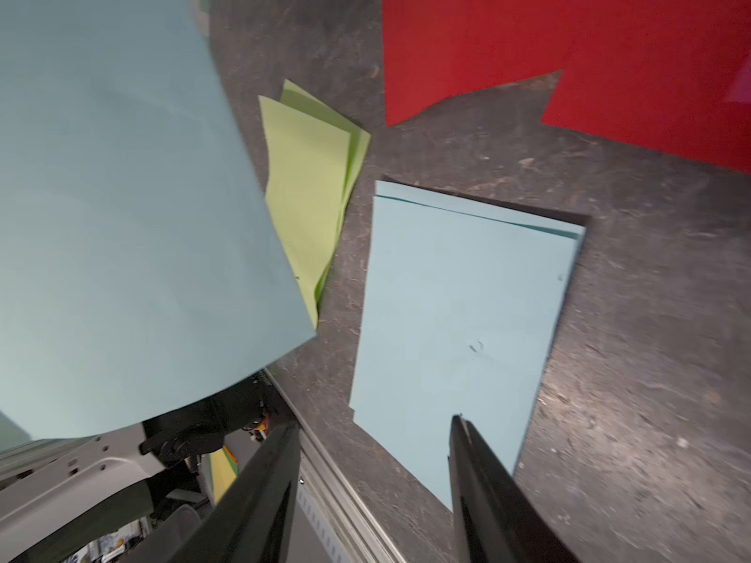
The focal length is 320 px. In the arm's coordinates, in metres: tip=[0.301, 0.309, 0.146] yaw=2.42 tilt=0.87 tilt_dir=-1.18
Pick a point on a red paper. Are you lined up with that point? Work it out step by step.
Red paper: pixel (658, 57)
Spot straight below the gripper: (533, 345)
Gap right in the image ≈ 0.045 m
Gap up in the image ≈ 0.131 m
Image right, in the arm's axes = (cos(yaw), sin(yaw)) = (cos(2.42), sin(2.42)) = (-0.751, 0.661)
Image up, in the arm's axes = (-sin(yaw), cos(yaw)) = (-0.661, -0.751)
Move = gap right * image right + gap up * image up = 0.045 * (-0.751, 0.661) + 0.131 * (-0.661, -0.751) = (-0.120, -0.069) m
Target = tip + move = (0.301, 0.309) + (-0.120, -0.069) = (0.181, 0.240) m
Length of the move = sqrt((-0.120)^2 + (-0.069)^2) = 0.138 m
Lined up (within 0.02 m)? 0.138 >= 0.02, so no
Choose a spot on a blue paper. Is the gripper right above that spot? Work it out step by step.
Blue paper: pixel (471, 264)
Spot straight below the gripper: (533, 345)
Gap right in the image ≈ -0.041 m
Gap up in the image ≈ 0.042 m
Image right, in the arm's axes = (cos(yaw), sin(yaw)) = (cos(2.42), sin(2.42)) = (-0.751, 0.661)
Image up, in the arm's axes = (-sin(yaw), cos(yaw)) = (-0.661, -0.751)
Move = gap right * image right + gap up * image up = -0.041 * (-0.751, 0.661) + 0.042 * (-0.661, -0.751) = (0.003, -0.059) m
Target = tip + move = (0.301, 0.309) + (0.003, -0.059) = (0.304, 0.250) m
Length of the move = sqrt(0.003^2 + (-0.059)^2) = 0.059 m
Lined up (within 0.02 m)? 0.059 >= 0.02, so no
